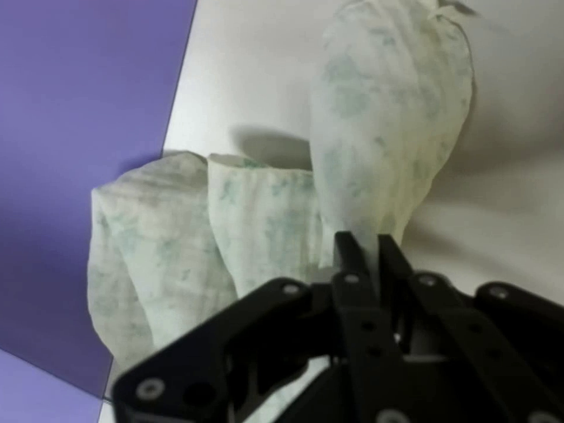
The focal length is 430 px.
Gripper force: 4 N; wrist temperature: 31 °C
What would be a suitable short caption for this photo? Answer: Robot gripper holding a patterned cloth
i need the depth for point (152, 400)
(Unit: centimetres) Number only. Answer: 8.2
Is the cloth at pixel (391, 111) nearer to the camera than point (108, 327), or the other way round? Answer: cloth at pixel (391, 111)
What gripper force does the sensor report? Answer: 4 N
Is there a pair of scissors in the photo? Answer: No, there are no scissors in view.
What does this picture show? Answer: A black gripper is pinching a pale cloth with a faint green pattern above a white and purple surface.
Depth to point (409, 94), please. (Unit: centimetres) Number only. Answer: 16.8
